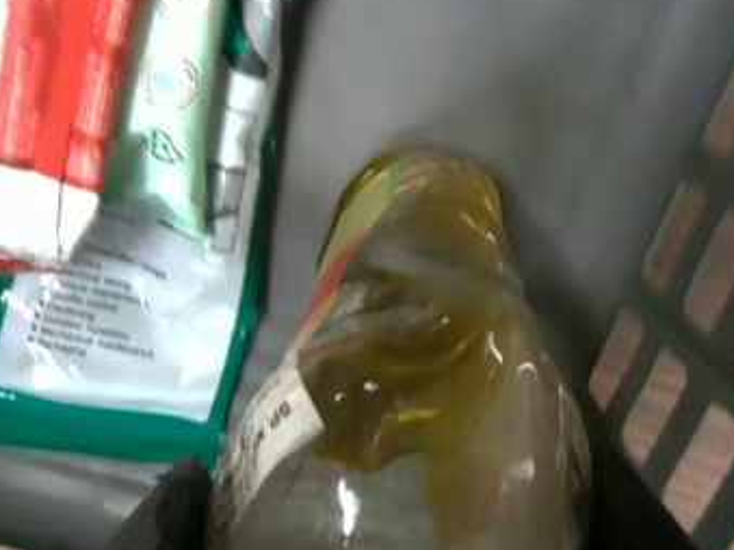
sideways move needed to align with the bottle near (466, 531)?

Probably 0.6cm to the right.

